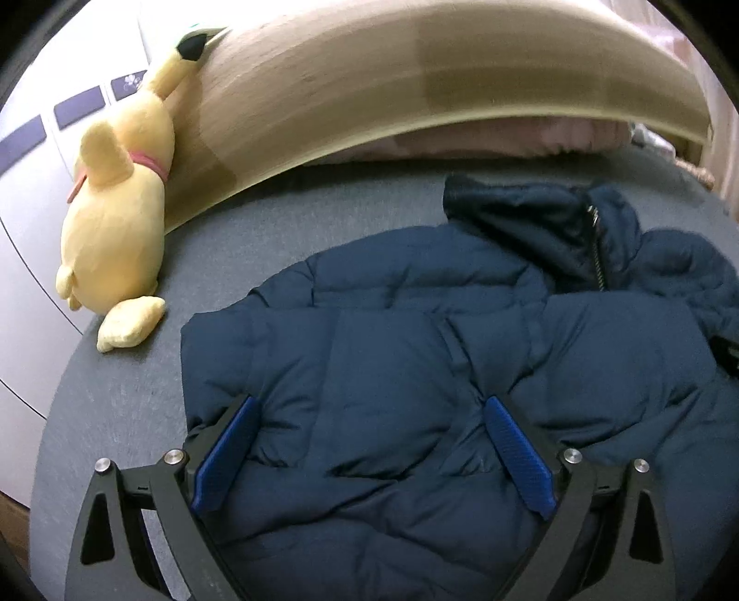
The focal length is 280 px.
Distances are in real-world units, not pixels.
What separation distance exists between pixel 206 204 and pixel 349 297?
36.5cm

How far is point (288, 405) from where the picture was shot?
0.112 metres

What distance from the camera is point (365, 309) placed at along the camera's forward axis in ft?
0.478

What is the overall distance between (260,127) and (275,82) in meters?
0.066

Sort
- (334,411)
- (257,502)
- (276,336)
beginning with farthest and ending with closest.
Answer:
(276,336) → (334,411) → (257,502)

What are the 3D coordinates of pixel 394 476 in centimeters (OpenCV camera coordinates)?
(0.9, 5.9, 9.5)

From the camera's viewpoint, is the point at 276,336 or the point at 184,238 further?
the point at 184,238

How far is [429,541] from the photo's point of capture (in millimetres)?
71

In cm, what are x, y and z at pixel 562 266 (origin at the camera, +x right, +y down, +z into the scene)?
(11.9, -3.2, 14.3)

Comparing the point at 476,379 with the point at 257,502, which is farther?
the point at 476,379

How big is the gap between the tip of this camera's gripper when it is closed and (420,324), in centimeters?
4.1

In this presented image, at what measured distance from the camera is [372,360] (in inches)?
4.76

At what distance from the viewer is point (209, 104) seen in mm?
257

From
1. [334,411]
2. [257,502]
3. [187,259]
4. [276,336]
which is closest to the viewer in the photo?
[257,502]

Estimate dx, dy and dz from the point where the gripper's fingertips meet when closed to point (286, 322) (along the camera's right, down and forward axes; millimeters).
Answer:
(-41, -33, 7)

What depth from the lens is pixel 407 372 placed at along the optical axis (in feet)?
0.378

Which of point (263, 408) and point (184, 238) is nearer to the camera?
point (263, 408)

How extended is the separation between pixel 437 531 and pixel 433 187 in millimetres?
310

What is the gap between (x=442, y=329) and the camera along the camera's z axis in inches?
5.22

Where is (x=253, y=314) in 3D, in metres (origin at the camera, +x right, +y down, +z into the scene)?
(-0.062, -0.002, 0.144)

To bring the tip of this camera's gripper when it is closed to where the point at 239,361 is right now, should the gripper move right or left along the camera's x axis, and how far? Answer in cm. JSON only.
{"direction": "left", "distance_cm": 6.1}

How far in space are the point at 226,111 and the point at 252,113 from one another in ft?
0.136

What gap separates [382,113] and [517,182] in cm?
18.6

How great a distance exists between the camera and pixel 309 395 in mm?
113

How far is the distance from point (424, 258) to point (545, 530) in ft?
0.500

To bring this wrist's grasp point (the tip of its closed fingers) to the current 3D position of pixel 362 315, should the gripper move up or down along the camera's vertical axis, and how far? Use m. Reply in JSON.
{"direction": "up", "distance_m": 0.037}

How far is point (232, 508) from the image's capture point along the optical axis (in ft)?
0.257
